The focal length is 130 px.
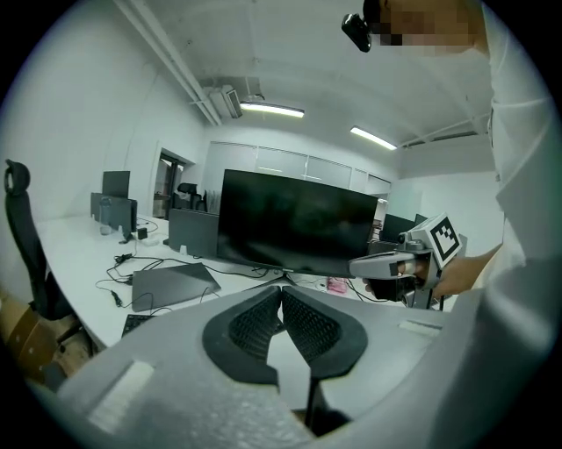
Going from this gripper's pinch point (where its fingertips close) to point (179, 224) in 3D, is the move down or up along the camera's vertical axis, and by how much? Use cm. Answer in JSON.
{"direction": "up", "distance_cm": 4.0}

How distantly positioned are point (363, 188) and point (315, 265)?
11.879ft

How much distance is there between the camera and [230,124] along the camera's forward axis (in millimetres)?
2756

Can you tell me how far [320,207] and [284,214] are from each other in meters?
0.137

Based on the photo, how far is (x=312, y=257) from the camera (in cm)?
51.5

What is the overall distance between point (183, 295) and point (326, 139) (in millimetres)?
3822

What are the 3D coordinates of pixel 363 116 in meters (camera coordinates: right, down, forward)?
(2.061, -2.652, 2.438)

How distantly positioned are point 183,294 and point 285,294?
0.482 m

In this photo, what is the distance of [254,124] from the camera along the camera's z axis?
280.7 centimetres

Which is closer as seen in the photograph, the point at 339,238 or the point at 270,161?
the point at 339,238

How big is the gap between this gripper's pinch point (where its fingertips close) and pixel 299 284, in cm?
56.5

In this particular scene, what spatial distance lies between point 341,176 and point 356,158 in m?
0.745

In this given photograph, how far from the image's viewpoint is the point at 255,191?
47.4 centimetres

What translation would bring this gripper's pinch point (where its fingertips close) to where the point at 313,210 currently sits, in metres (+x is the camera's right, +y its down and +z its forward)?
(0.114, -0.097, 0.372)

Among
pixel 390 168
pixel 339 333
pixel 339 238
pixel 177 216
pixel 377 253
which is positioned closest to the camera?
pixel 339 333

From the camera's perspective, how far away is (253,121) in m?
2.788

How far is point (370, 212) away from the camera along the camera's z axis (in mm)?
478

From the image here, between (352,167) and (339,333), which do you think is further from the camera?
(352,167)

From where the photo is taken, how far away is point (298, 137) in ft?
9.596

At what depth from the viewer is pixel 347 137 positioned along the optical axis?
2.967 meters

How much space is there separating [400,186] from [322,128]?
111.04 inches

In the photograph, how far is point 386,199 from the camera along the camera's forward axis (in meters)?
3.479

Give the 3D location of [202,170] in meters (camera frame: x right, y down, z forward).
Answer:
(-1.943, -1.288, 2.875)

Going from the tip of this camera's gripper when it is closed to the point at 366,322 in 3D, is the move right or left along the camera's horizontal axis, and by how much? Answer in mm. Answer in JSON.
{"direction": "right", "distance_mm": 31}

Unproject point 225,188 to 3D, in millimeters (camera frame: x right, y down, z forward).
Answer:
(-212, -128, 474)

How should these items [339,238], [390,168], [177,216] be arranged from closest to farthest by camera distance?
[339,238] < [177,216] < [390,168]

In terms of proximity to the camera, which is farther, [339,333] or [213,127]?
[213,127]
